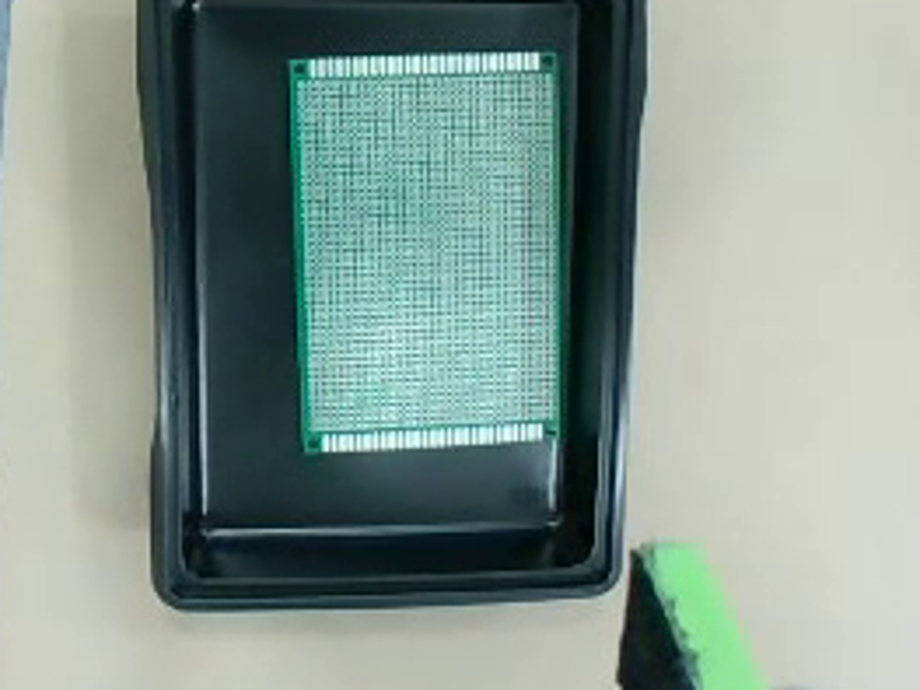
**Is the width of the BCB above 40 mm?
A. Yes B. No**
A.

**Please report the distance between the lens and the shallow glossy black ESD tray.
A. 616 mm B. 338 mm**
B.

